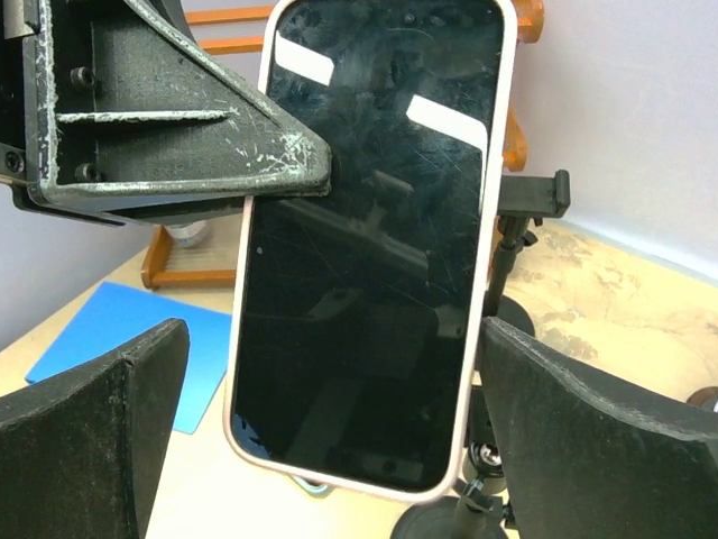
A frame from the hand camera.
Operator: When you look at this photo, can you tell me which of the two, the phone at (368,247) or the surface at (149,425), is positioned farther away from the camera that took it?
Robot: the phone at (368,247)
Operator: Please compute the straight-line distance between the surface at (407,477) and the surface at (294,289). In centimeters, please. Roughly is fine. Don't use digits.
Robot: six centimetres
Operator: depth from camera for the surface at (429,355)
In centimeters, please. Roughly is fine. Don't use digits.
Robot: fourteen centimetres
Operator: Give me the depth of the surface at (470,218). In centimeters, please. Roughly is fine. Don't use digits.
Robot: fourteen centimetres
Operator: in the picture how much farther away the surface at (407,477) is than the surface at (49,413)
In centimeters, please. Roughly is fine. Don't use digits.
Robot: six centimetres
